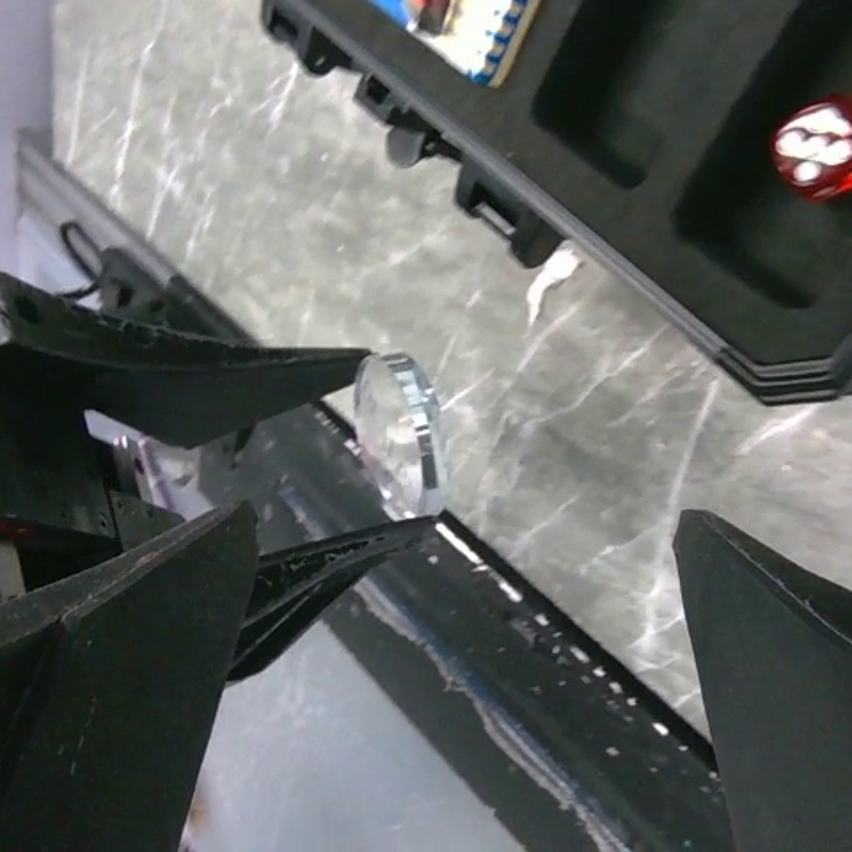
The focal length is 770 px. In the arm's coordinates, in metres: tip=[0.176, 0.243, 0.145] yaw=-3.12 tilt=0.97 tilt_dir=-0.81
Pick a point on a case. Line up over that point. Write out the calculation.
Case: at (613, 149)
Going straight down, the gripper lands at: (774, 415)
Gap right in the image ≈ -0.030 m
Gap up in the image ≈ 0.079 m
Image right, in the arm's axes = (cos(yaw), sin(yaw)) = (cos(-3.12), sin(-3.12)) = (-1.000, -0.022)
Image up, in the arm's axes = (-sin(yaw), cos(yaw)) = (0.022, -1.000)
Move = gap right · image right + gap up · image up = -0.030 · (-1.000, -0.022) + 0.079 · (0.022, -1.000) = (0.032, -0.078) m
New position = tip + move = (0.176, 0.243) + (0.032, -0.078) = (0.208, 0.165) m
Length of the move = √(0.032² + (-0.078)²) = 0.084 m
Lined up to begin with (within 0.02 m)? 0.084 ≥ 0.02, so no
